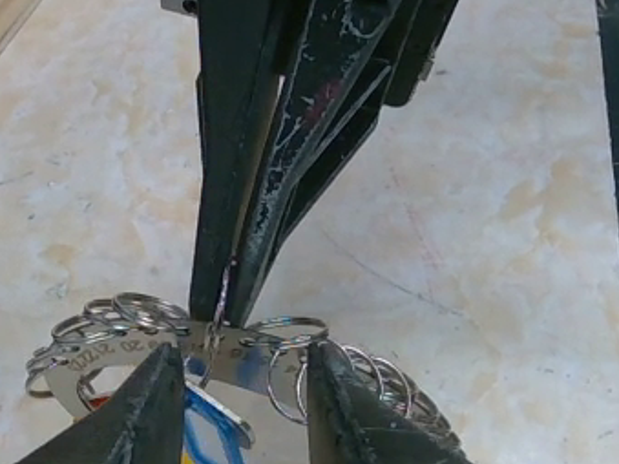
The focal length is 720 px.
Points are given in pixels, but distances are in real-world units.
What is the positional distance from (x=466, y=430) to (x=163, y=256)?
17.1cm

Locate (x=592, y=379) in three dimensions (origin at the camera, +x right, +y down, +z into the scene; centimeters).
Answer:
(11.1, 5.9, 29.0)

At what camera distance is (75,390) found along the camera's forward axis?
6.99 inches

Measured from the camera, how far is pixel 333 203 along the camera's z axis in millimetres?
370

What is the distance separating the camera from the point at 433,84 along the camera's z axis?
1.375ft

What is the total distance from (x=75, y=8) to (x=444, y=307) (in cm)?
38.3

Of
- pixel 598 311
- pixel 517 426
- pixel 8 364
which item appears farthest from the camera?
pixel 8 364

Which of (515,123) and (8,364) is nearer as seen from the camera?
(8,364)

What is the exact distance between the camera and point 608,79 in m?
0.426

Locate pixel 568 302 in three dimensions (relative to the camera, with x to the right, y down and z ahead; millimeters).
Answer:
(110, 30, 314)

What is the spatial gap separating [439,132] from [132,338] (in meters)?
0.261

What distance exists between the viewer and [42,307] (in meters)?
0.351

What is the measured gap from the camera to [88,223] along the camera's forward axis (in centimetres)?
38.7

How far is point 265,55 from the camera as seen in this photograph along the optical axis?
150 mm

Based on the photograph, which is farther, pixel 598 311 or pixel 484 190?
pixel 484 190

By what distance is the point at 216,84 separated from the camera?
15.1 centimetres

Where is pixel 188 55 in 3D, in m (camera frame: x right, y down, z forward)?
(-0.081, -0.117, 0.475)

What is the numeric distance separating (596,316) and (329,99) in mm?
205

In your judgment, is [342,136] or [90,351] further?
[342,136]

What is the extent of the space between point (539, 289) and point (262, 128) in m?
0.203

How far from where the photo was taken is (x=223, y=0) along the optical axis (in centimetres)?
14.5

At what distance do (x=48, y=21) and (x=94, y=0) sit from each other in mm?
38

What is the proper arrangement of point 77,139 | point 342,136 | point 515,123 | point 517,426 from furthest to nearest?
point 77,139, point 515,123, point 517,426, point 342,136
